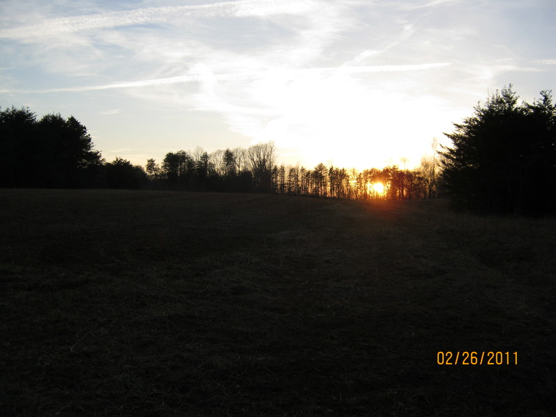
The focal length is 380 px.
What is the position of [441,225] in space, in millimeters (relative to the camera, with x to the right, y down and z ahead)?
(8012, 833, 18500)

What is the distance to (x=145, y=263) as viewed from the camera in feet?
33.9

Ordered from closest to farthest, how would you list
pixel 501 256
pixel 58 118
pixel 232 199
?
1. pixel 501 256
2. pixel 232 199
3. pixel 58 118

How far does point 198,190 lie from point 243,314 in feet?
241

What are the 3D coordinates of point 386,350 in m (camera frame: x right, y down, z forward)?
(1.69, 2.21, 5.88)

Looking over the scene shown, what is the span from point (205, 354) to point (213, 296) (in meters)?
2.70

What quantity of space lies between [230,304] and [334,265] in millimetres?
4497

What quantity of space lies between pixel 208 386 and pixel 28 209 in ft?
55.1

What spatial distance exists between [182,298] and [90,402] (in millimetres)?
3697

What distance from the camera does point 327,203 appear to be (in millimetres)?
35125

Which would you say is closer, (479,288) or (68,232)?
(479,288)

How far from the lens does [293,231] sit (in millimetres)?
18016

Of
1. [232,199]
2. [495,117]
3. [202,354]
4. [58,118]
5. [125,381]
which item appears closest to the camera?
[125,381]

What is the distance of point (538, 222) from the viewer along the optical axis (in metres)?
19.7

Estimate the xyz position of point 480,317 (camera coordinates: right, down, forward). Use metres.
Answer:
(3.92, 2.12, 7.32)

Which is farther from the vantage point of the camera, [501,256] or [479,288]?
[501,256]

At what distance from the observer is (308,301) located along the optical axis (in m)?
8.26

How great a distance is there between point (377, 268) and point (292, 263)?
8.23 ft

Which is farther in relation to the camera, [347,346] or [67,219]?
[67,219]

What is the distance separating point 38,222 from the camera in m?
14.3

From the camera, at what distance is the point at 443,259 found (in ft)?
39.9

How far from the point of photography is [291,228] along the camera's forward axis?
62.7 feet

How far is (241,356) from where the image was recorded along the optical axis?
5.58m
